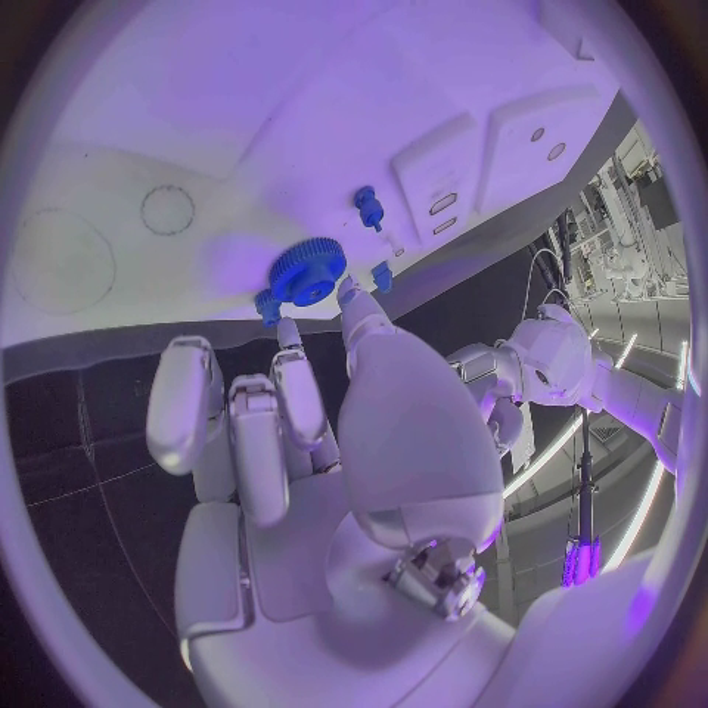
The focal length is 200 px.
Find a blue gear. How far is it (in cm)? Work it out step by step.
Position in the image: (309, 272)
Edge pixels: (271, 291), (343, 255)
Span in the image = √((343 - 271)² + (291 - 255)²) = 80 px
Real span ≈ 5.4 cm
Distance = focal length · real span / span in the image = 200 · 5.4 / 80 = 13.5 cm
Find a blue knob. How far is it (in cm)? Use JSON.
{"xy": [369, 207], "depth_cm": 9.8}
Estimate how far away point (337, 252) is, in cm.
12.9
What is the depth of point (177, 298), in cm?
10.0
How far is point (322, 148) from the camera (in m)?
0.066
